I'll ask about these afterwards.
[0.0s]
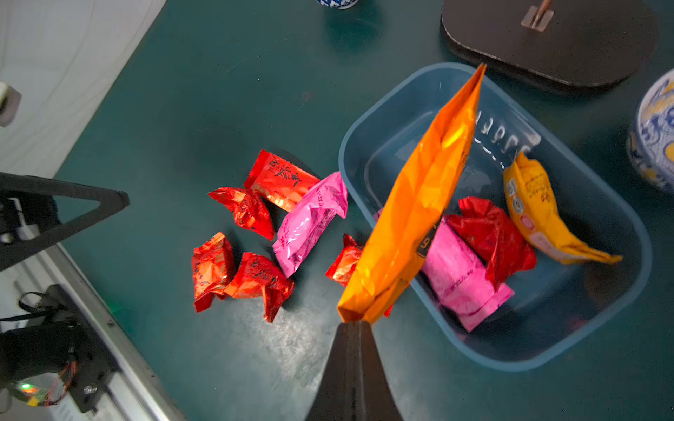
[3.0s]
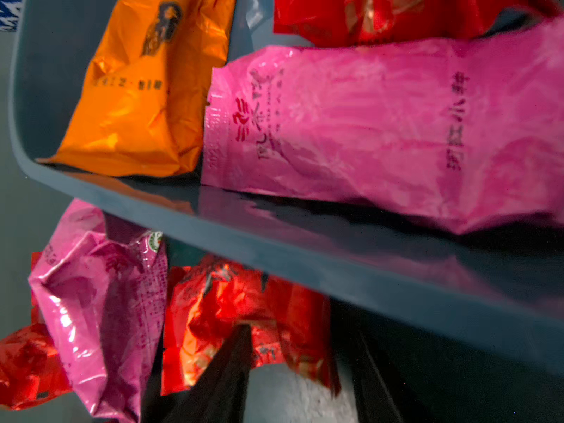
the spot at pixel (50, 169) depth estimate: 86 mm
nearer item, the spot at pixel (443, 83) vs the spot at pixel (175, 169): the spot at pixel (443, 83)
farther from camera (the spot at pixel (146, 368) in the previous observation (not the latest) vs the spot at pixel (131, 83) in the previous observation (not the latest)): the spot at pixel (131, 83) in the previous observation (not the latest)
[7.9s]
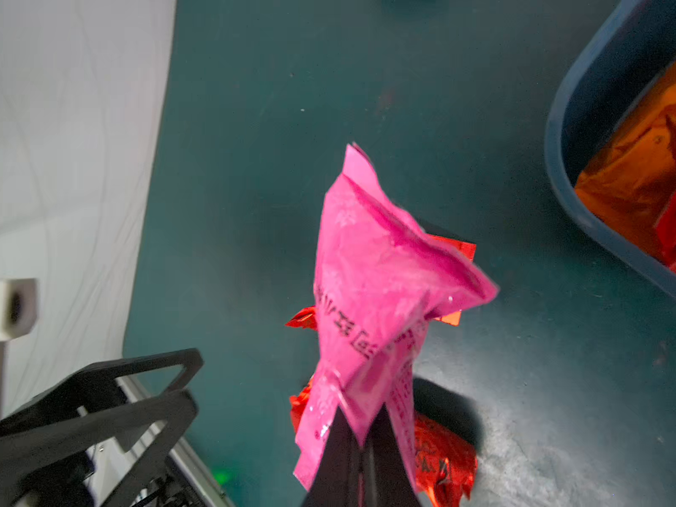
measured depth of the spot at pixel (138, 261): 490 mm
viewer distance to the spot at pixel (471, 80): 209 mm
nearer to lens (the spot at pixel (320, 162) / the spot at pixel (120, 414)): the spot at pixel (120, 414)
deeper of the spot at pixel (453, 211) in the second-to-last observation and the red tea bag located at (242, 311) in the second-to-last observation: the red tea bag located at (242, 311) in the second-to-last observation
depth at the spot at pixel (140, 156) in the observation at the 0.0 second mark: 427 mm
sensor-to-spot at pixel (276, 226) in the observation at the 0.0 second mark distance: 326 mm
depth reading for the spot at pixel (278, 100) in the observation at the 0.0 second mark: 377 mm
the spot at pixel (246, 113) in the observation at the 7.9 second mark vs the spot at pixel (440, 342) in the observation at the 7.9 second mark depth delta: 147 mm
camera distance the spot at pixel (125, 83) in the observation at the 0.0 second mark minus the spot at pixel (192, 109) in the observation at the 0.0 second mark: 65 mm
